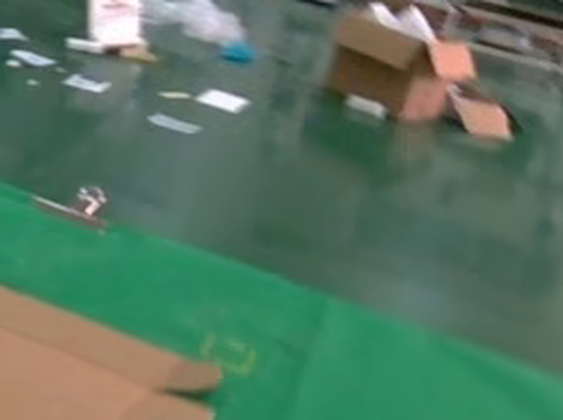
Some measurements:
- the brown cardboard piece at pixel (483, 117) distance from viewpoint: 4323 mm
